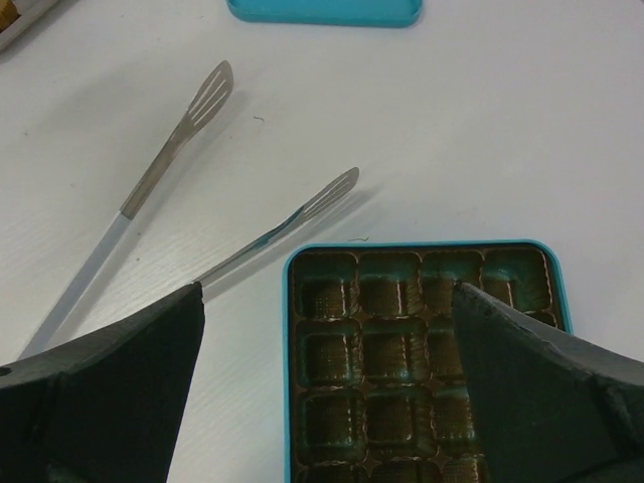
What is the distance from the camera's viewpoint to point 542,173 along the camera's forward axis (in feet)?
1.211

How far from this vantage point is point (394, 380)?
272 mm

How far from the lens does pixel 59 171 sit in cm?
35.2

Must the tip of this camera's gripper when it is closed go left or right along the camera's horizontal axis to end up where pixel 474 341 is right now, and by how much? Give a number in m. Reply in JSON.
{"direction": "right", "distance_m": 0.042}

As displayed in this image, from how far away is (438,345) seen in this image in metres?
0.281

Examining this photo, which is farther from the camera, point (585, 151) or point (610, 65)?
point (610, 65)

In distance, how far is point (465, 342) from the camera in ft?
0.434

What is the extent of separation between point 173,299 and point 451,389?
207 mm

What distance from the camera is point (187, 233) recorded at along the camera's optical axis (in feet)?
1.117

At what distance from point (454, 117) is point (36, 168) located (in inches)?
13.85

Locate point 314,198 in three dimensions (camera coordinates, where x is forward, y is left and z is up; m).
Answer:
(0.344, 0.006, 0.034)

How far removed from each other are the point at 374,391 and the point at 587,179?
26.5cm

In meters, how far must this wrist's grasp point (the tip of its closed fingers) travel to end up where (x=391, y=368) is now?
0.146

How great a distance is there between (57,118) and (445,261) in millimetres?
334

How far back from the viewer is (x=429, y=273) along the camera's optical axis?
0.970 feet

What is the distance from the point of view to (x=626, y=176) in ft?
1.218

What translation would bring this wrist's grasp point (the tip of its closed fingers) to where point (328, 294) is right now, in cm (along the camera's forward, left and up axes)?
(13.8, -0.3, -1.8)

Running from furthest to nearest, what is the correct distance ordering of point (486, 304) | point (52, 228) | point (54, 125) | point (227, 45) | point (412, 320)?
point (227, 45), point (54, 125), point (52, 228), point (412, 320), point (486, 304)

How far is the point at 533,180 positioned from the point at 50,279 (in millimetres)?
393

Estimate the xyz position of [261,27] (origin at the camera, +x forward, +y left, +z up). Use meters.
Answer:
(0.403, 0.056, 0.198)

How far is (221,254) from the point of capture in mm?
337

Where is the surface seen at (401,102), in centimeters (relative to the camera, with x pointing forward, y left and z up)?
(38.5, -7.1, 12.4)

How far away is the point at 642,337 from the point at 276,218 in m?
0.300

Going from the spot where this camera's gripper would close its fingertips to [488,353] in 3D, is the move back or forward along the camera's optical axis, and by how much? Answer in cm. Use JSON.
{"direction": "back", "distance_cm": 3.6}

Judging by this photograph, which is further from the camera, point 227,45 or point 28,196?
point 227,45

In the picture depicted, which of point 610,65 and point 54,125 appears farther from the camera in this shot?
point 610,65

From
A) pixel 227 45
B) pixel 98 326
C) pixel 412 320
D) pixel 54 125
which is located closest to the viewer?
pixel 412 320
